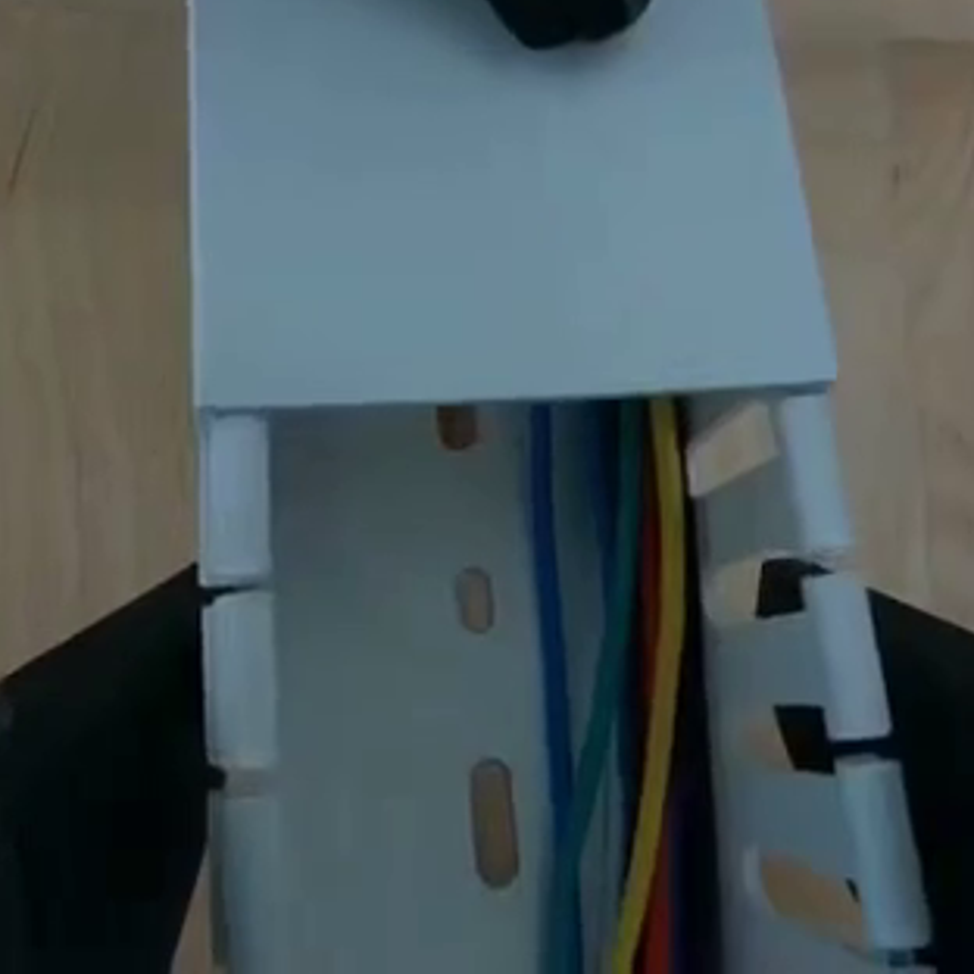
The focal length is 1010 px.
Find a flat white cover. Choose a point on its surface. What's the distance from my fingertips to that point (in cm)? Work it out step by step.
Where the fingertips would meet: at (513, 598), depth ≈ 11.0 cm
Flat white cover: at (479, 198), depth ≈ 8.7 cm
Forward = object depth − fingertip depth = 8.7 − 11.0 = -2.3 cm
Right of the fingertips ≈ -0.5 cm
Down from the fingertips ≈ -3.8 cm
Distance = √(forward² + right² + down²) = √((-2.3)² + (-0.5)² + (-3.8)²) = 4.5 cm
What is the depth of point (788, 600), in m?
0.086
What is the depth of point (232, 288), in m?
0.084
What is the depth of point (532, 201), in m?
0.088
